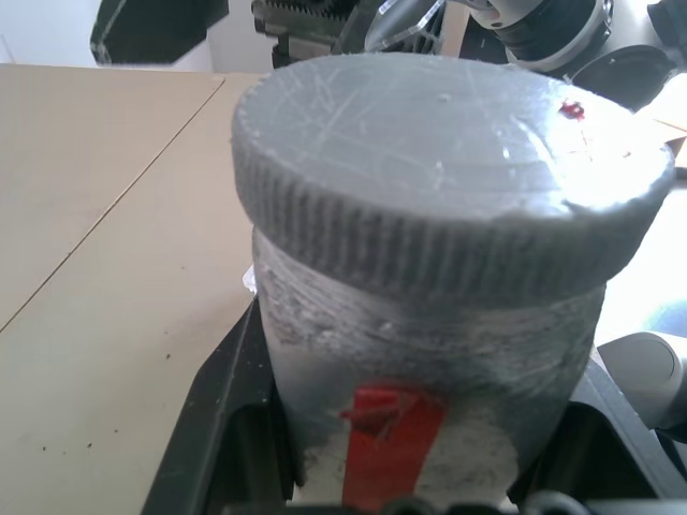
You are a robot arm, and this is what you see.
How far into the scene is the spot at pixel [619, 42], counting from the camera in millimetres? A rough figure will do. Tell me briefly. About 252 millimetres from the camera.
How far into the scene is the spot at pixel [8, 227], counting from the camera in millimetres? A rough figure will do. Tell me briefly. About 338 millimetres from the camera.
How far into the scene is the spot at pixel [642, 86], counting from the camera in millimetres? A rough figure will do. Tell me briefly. About 269 millimetres from the camera.
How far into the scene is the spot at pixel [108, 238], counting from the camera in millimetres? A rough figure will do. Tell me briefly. About 330 millimetres from the camera.
